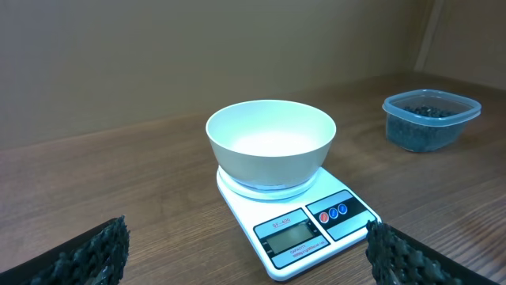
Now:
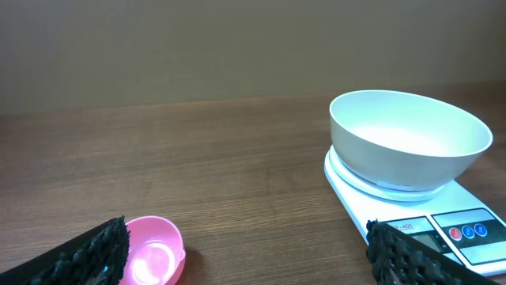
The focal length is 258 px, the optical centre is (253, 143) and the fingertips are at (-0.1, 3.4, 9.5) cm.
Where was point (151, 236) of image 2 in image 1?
out of view
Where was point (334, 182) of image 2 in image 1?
[225, 193]
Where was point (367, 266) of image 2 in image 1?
[255, 267]
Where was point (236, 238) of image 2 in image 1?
[125, 275]
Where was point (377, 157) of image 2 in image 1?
[249, 165]
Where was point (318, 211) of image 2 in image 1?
[211, 225]
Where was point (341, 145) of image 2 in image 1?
[221, 159]
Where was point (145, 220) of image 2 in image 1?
out of view
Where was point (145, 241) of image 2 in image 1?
out of view
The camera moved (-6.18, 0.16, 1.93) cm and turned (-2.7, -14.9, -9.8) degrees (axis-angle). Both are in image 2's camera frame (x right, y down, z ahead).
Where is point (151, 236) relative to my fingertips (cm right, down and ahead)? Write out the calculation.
Match in image 1: out of view, so can't triangulate
Depth by eye ≈ 25.1 cm
Right of the camera = (x - centre x) * depth / focal length = (151 - 253) * 25.1 / 258 = -9.9 cm
Down from the camera = (y - centre y) * depth / focal length = (236 - 143) * 25.1 / 258 = 9.0 cm
From the fingertips = (right, down, depth) - fingertips = (-9.9, 9.0, 25.1) - (-0.1, 3.4, 9.5) = (-9.8, 5.6, 15.6) cm
Between the fingers? no
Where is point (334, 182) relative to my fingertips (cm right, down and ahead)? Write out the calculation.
Match in image 1: (225, 193)
Lens distortion: small
Without the rotation = (225, 193) rotated by (2.7, 14.9, 9.8) degrees = (285, 181)
Parallax in x = 285 - 334 = -49 px
Pixels from centre = 285 - 253 = 32 px
Depth = (focal length * move right - pixels from centre * move ahead) / parallax = (258 * (-6.18) - 32 * 1.93) / (-49) = (-1594.44 - 61.76) / (-49) = -1656.2 / (-49) = 33.8 cm
Right of the camera = (x - centre x) * depth / focal length = (334 - 253) * 33.8 / 258 = 10.6 cm
Down from the camera = (y - centre y) * depth / focal length = (182 - 143) * 33.8 / 258 = 5.1 cm
From the fingertips = (right, down, depth) - fingertips = (10.6, 5.1, 33.8) - (-0.1, 3.4, 9.5) = (10.7, 1.7, 24.3) cm
Between the fingers? no
